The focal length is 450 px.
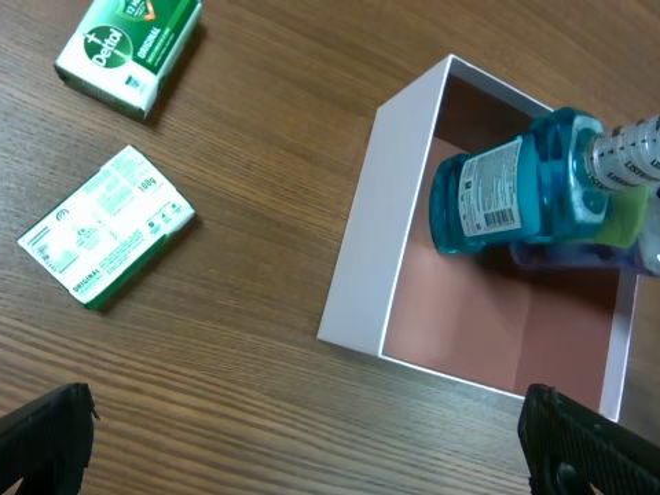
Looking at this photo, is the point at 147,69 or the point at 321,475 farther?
the point at 321,475

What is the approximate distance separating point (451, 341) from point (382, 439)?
0.095m

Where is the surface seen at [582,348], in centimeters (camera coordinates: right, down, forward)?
(18.9, 7.6, 34.1)

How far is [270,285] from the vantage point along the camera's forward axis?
31.4 cm

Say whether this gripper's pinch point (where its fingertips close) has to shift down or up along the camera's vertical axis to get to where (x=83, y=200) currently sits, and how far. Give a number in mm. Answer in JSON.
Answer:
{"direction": "up", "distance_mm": 61}

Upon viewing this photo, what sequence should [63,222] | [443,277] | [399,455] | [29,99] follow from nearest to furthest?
[63,222]
[29,99]
[399,455]
[443,277]

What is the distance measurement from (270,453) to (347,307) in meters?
0.115

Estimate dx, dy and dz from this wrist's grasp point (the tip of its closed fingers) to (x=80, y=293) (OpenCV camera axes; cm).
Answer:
(-13.5, -0.8, 14.9)

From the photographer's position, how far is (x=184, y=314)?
29.0cm

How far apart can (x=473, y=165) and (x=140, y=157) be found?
224 mm

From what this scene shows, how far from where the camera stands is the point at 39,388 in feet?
0.834

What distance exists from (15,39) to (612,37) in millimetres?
548

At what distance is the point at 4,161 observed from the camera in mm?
258

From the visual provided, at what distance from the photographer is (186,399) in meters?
0.286

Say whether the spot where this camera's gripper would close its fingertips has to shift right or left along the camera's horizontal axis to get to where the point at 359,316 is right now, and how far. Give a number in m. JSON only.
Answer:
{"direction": "right", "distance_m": 0.023}

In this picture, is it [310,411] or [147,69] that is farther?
[310,411]

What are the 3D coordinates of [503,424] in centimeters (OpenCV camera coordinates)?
(14.6, 14.9, 38.2)

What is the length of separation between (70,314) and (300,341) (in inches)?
5.91

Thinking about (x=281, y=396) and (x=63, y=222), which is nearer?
(x=63, y=222)

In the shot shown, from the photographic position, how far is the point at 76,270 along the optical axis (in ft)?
0.799

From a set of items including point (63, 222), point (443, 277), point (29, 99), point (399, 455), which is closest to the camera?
point (63, 222)

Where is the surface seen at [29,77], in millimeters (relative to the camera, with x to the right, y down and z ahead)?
(-187, -106, 267)

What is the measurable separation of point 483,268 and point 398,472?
0.584ft

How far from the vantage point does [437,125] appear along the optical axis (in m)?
0.361

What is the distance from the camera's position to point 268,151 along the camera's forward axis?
12.72 inches

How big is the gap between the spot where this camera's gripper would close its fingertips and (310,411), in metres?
0.237

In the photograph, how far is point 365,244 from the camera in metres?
0.297
